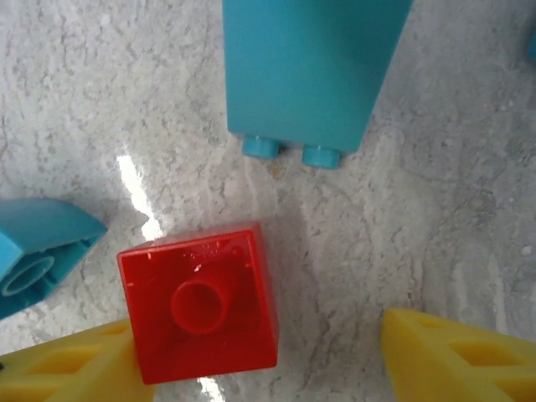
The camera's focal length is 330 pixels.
the red lego distance (gripper tips) - 3 cm.
